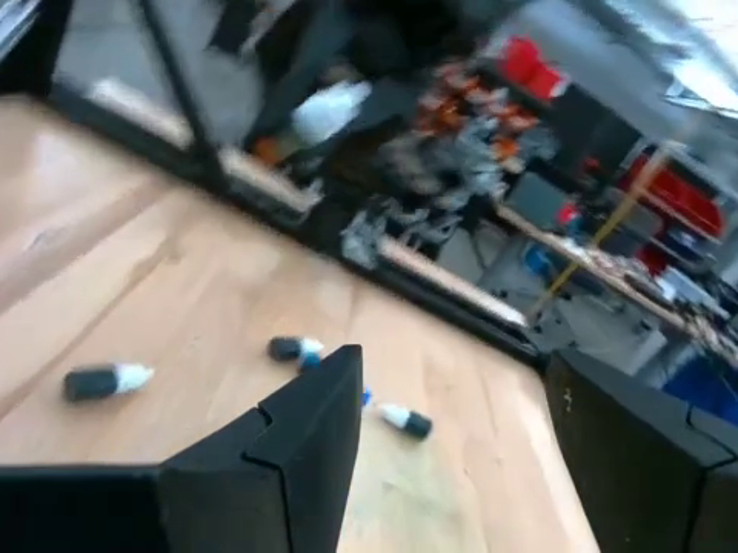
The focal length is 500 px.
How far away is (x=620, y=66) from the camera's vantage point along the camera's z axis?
4.495m

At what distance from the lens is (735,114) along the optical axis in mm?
4316

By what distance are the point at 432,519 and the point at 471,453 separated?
10.6 cm

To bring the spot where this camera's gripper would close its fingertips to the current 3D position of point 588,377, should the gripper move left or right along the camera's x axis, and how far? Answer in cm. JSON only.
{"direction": "right", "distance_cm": 2.0}

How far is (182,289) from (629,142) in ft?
16.189

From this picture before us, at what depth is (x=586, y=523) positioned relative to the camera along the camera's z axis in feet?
1.518

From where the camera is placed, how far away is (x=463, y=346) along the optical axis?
64.3 cm

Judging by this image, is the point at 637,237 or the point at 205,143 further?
the point at 637,237

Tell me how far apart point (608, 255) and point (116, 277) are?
265.5 centimetres

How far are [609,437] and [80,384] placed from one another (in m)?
0.309

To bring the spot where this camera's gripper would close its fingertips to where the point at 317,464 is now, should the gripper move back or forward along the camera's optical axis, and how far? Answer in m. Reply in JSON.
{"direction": "back", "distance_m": 0.035}

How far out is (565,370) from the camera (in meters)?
0.092

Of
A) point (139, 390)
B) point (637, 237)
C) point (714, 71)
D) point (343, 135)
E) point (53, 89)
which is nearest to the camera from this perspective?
point (343, 135)

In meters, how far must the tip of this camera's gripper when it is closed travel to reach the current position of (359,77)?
0.209

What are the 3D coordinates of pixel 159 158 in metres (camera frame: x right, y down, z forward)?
(-0.240, -0.135, 0.592)

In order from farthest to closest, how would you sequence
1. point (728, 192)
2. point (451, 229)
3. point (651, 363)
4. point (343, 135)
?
1. point (728, 192)
2. point (651, 363)
3. point (451, 229)
4. point (343, 135)

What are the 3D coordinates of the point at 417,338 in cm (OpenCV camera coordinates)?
(5.9, 7.4, 59.3)

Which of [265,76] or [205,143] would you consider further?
[205,143]

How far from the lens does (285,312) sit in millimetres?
498

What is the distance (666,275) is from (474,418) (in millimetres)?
2744

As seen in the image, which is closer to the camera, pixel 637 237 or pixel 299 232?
pixel 299 232

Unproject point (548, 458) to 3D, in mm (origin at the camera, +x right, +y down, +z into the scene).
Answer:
(194, 197, 523)

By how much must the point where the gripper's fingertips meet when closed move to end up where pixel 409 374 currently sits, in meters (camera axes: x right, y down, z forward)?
(0.025, 0.083, 0.413)

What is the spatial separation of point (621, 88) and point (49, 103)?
5092 mm

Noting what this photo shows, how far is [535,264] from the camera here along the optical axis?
4.035 m

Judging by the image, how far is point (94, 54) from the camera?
3097mm

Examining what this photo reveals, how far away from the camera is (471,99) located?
2.069m
